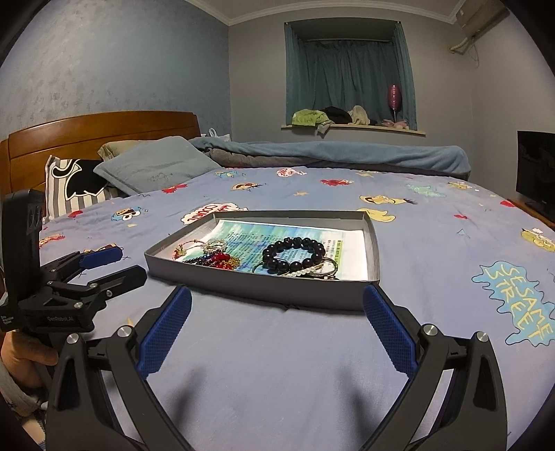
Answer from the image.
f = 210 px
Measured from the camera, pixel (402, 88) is 69.1 in away.
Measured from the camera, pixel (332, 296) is 7.0 in away.
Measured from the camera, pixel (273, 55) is 75.8 in away.
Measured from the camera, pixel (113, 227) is 18.0 in away.
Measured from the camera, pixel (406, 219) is 14.8 in away.
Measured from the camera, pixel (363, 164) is 41.9 in away.
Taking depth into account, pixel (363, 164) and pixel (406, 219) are 31.2 in apart.
